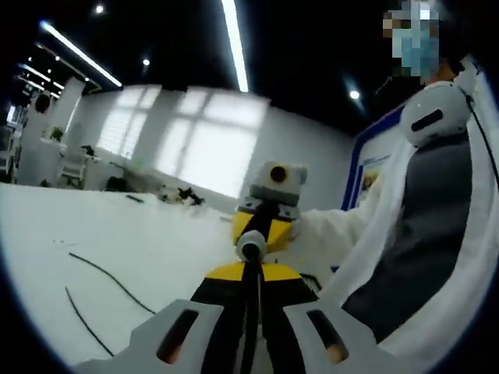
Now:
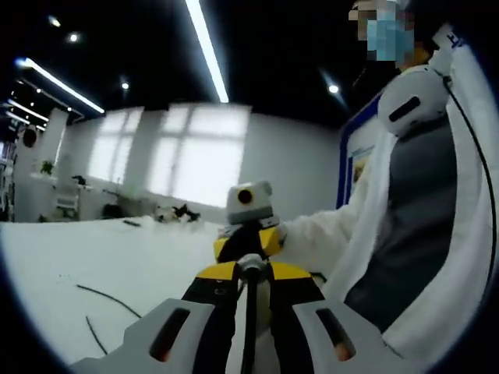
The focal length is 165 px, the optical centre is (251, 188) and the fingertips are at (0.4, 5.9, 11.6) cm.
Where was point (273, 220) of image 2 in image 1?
[292, 213]
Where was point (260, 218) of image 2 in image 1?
[281, 203]
